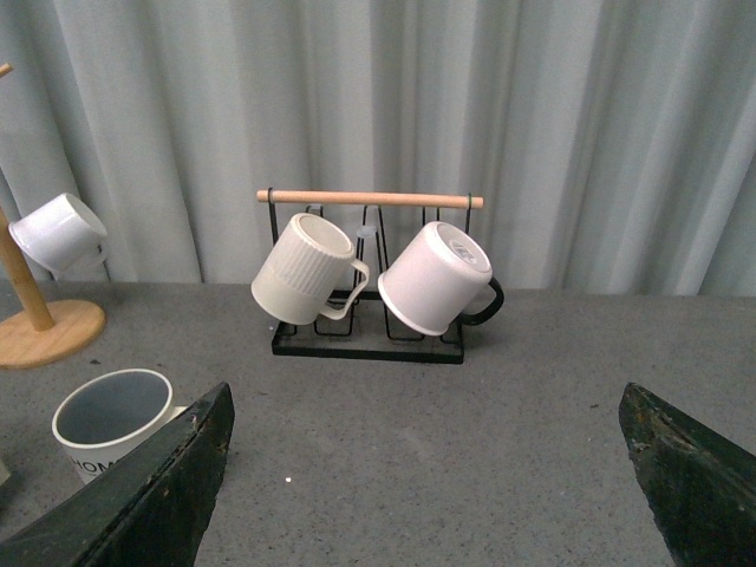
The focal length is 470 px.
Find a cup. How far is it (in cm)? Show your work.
Pixel: (311, 256)
Edge pixels: (285, 322), (341, 230)
Span in pixels = sqrt((341 - 285)^2 + (322 - 230)^2) = 108 px
True span: about 11.5 cm
Depth = focal length * true span / span in pixels = 470 * 11.5 / 108 = 50.0 cm
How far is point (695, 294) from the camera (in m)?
0.683
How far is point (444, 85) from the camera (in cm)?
57.2
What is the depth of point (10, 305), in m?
0.654
